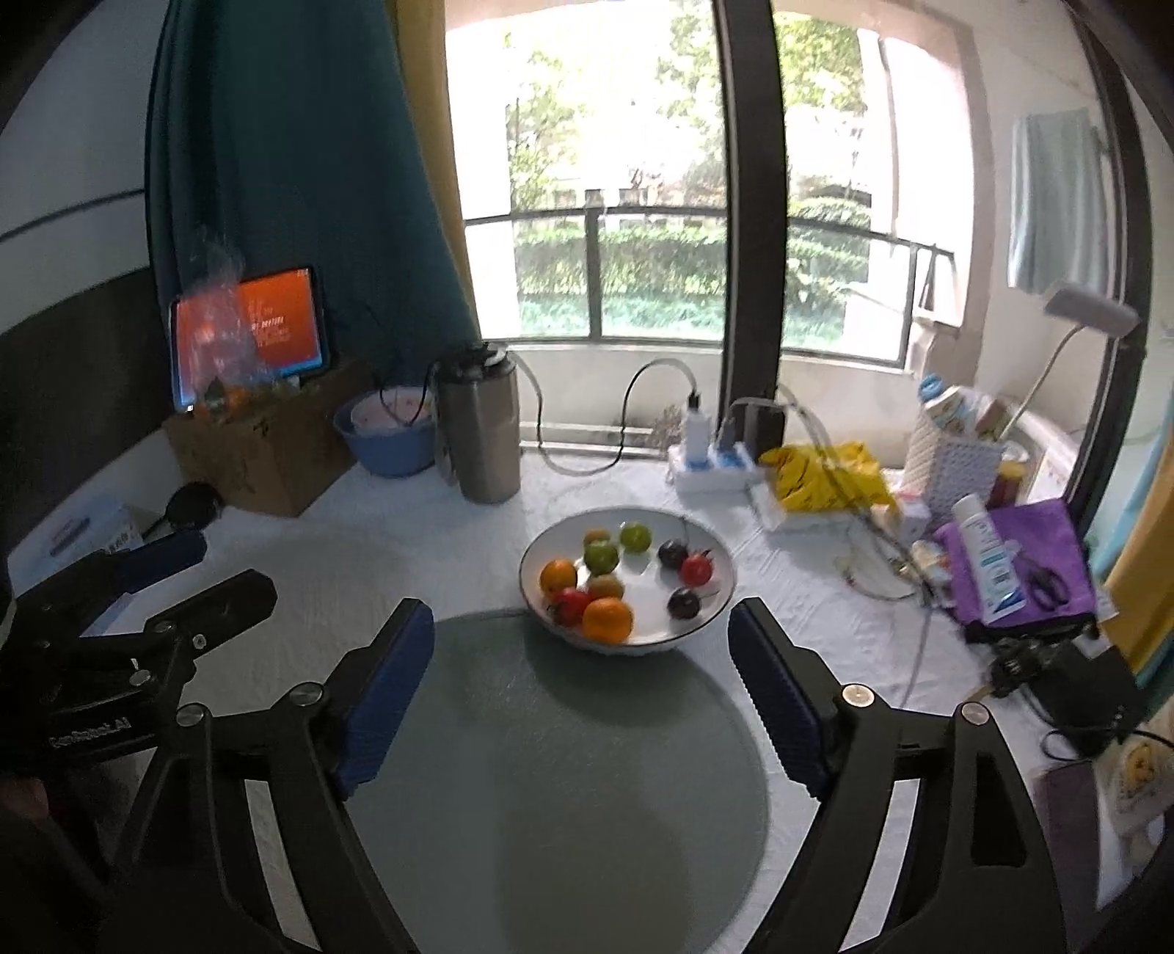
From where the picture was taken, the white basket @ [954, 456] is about 35 cm away.
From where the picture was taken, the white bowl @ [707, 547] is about 39 cm away.
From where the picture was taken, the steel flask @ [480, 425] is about 46 cm away.
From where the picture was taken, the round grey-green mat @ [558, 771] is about 24 cm away.
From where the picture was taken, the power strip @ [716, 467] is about 51 cm away.
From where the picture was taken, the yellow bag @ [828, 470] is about 40 cm away.
